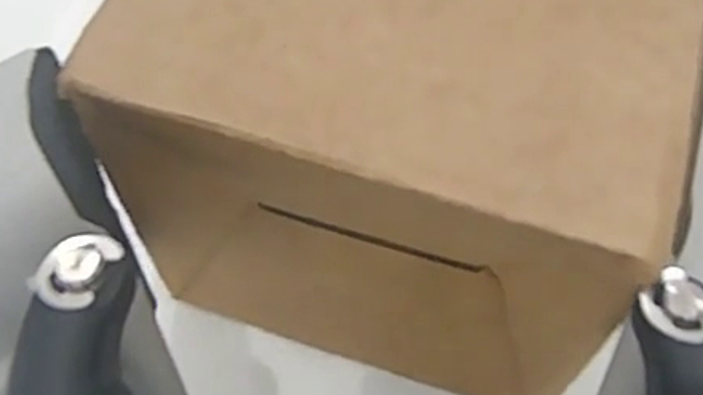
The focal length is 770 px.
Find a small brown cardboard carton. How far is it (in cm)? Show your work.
Pixel: (393, 85)
Endpoints: (105, 2), (699, 120)
Apparent size = sqrt((699 - 105)**2 + (120 - 2)**2) = 606 px
Actual size ~ 7.7 cm
Depth = focal length * actual size / apparent size = 770 * 7.7 / 606 = 9.8 cm
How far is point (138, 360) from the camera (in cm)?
8.4
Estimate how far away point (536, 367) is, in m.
0.12
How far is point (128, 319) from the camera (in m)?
0.08
